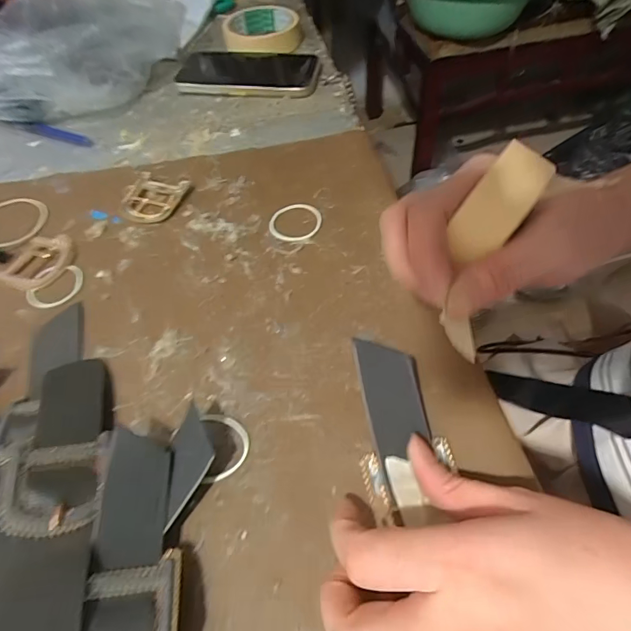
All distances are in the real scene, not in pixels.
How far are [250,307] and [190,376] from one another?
0.199 feet

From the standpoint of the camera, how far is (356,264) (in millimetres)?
308

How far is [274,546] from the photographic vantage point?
8.40 inches

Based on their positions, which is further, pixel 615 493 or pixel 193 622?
pixel 615 493

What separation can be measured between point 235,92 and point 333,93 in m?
0.11

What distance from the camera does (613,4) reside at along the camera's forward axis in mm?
871

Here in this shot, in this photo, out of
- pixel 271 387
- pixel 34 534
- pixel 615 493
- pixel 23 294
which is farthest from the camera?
pixel 23 294

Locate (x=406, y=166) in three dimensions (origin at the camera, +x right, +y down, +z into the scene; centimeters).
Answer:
(35.2, -57.9, 161.7)

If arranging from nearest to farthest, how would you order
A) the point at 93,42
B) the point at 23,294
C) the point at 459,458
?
the point at 459,458 < the point at 23,294 < the point at 93,42

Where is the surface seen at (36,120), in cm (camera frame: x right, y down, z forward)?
(-29.2, -20.4, 44.0)

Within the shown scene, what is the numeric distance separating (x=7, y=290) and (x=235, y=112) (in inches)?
10.71

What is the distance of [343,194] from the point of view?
0.35 m

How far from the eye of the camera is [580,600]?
0.490 ft

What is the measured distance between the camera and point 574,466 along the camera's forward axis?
333mm

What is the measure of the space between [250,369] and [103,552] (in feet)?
0.38

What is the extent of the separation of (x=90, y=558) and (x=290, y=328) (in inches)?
6.16

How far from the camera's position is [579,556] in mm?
156

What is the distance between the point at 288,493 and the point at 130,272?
0.663ft

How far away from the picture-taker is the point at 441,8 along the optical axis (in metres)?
0.83

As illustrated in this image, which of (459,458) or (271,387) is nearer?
(459,458)

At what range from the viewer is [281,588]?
0.20 m

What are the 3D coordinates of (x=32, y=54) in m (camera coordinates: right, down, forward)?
(-0.256, -0.236, 0.378)

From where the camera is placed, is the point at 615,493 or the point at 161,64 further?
the point at 161,64
